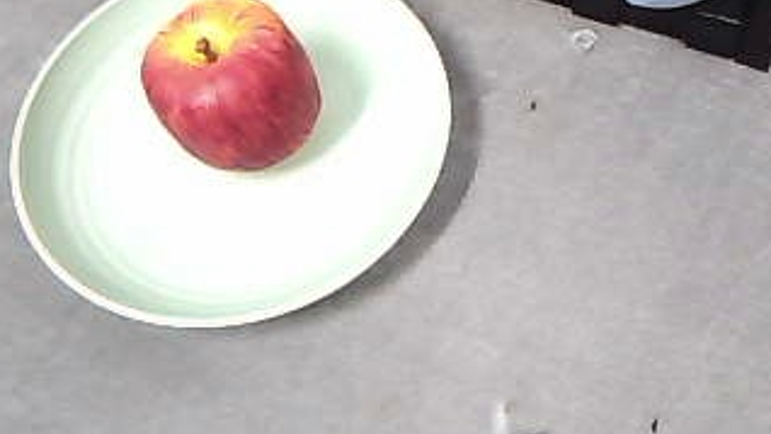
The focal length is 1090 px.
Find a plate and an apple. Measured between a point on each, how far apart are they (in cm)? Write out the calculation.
Plate: at (163, 238), depth ≈ 49.2 cm
Apple: at (231, 88), depth ≈ 45.2 cm
Offset in the image plane ≈ 7.3 cm
Depth offset = 49.2 - 45.2 = 4.0 cm
Straight-line distance = sqrt(offset in the image plane^2 + depth offset^2) = sqrt(7.3^2 + 4.0^2) = 8.3 cm
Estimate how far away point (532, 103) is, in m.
0.52
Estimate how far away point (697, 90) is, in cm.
51.4
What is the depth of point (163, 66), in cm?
45.7
